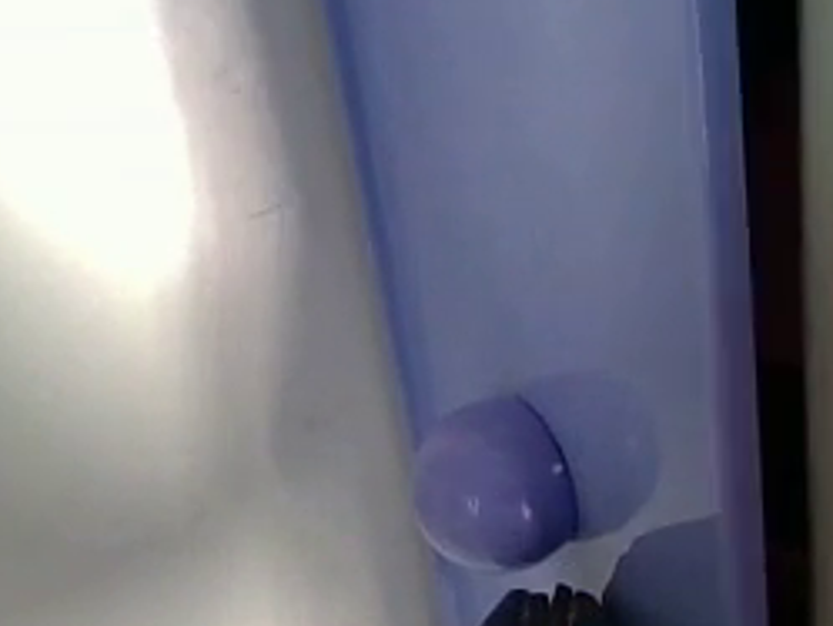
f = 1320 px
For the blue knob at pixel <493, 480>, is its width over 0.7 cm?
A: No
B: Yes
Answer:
B
